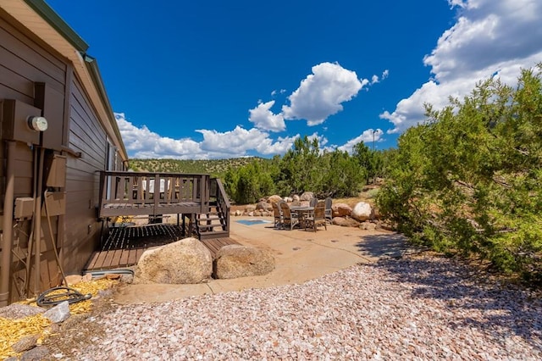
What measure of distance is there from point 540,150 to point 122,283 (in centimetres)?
615

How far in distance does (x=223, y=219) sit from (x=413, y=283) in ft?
15.4

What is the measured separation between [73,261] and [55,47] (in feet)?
10.3

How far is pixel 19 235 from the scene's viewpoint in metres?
2.71

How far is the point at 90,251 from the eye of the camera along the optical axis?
542cm

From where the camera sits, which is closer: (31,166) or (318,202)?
(31,166)

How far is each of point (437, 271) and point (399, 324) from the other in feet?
7.42

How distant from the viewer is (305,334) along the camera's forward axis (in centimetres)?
238

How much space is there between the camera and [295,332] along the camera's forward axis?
2402 millimetres

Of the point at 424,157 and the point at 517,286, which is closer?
the point at 517,286

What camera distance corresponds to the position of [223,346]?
2.17 metres

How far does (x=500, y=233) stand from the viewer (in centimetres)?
376

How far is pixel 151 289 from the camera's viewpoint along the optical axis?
11.3 ft

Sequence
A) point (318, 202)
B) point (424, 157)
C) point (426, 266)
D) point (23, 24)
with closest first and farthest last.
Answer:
point (23, 24)
point (426, 266)
point (424, 157)
point (318, 202)

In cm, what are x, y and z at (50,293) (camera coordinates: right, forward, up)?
(-265, 306, -136)

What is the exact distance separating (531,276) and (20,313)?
20.0 feet

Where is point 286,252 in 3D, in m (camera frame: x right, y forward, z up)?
(0.37, 5.99, -1.68)

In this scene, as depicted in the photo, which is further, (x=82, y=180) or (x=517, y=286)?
(x=82, y=180)

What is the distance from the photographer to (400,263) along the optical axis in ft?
15.8

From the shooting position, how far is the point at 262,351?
2.12 meters

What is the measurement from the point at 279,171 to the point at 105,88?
15.4 metres

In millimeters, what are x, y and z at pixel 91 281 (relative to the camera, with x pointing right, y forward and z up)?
(-2559, 3637, -1446)

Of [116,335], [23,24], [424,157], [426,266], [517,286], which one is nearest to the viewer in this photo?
[116,335]
